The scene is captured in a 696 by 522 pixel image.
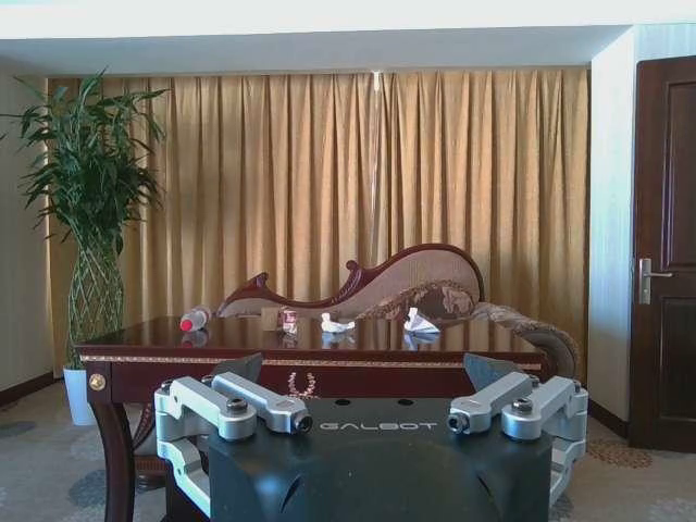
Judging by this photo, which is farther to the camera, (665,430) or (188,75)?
(188,75)

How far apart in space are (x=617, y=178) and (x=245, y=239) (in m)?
2.490

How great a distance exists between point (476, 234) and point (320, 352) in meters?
2.403

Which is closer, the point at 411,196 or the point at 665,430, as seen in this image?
the point at 665,430

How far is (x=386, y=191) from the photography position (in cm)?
316.1

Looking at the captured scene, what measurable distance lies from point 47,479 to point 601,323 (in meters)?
3.085

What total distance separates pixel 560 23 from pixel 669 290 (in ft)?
5.026

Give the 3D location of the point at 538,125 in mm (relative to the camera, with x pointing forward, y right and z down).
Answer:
(3133, 1444, -1020)

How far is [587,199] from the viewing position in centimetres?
308.7

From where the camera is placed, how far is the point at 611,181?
8.118ft

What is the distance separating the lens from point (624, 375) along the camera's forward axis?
2337 mm

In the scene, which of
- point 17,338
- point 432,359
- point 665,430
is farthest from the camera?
point 17,338

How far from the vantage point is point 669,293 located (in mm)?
2167

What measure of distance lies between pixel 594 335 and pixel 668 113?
1.329 metres

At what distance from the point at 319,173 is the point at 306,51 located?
2.796 ft

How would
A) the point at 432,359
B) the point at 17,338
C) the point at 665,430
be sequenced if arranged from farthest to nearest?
the point at 17,338 > the point at 665,430 > the point at 432,359

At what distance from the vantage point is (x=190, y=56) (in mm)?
2705

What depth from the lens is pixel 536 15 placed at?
229.1cm

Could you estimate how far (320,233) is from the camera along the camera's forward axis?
126.73 inches

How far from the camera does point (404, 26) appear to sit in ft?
7.641

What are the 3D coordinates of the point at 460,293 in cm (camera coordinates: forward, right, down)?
(237.7, 65.2, 16.6)

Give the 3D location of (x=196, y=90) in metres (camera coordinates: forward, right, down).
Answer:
(3.211, -1.119, -1.310)

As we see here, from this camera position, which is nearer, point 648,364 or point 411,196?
point 648,364
